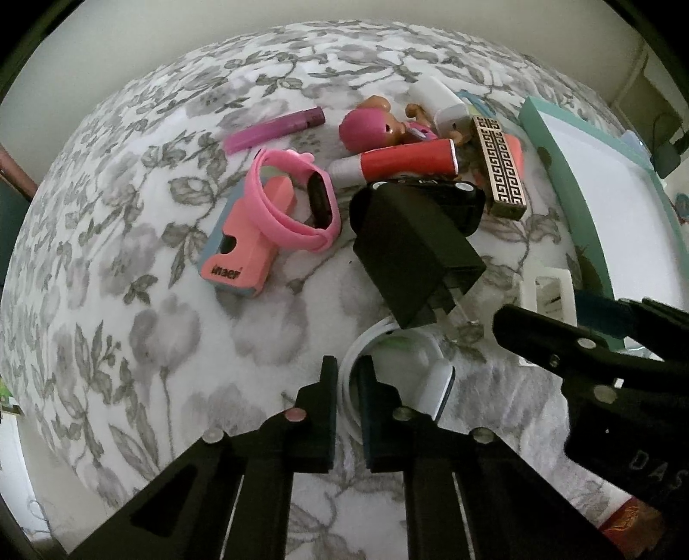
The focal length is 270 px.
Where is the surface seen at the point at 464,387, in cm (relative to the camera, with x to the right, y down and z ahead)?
(6.3, 4.7, 12.2)

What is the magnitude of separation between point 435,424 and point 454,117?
0.579 ft

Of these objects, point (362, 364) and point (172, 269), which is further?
point (172, 269)

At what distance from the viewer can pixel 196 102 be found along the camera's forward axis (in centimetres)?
19.7

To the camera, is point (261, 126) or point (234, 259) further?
point (261, 126)

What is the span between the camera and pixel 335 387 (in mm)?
98

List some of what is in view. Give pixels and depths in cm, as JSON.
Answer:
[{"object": "floral cloth", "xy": [129, 266], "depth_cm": 15.1}, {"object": "pink watch", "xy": [297, 202], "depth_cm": 15.3}, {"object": "Greek-key patterned box", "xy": [502, 166], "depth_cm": 11.8}, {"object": "doll", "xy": [379, 126], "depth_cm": 13.2}, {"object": "red tube", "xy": [404, 164], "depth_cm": 12.4}, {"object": "purple tube", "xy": [275, 129], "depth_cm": 16.7}]

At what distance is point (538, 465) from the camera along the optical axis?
10.2cm

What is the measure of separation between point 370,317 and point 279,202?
7.8 centimetres

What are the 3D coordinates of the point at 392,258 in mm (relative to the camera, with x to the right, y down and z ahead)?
(20, -15, 103)

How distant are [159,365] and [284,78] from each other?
0.932ft

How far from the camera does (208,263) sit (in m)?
0.12

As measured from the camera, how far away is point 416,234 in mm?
91

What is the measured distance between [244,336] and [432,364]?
97mm

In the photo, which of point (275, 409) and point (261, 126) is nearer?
point (275, 409)

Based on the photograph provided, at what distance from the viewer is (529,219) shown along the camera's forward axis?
14.6 cm

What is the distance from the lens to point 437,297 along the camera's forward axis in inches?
3.58

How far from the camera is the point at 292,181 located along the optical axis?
0.15 m
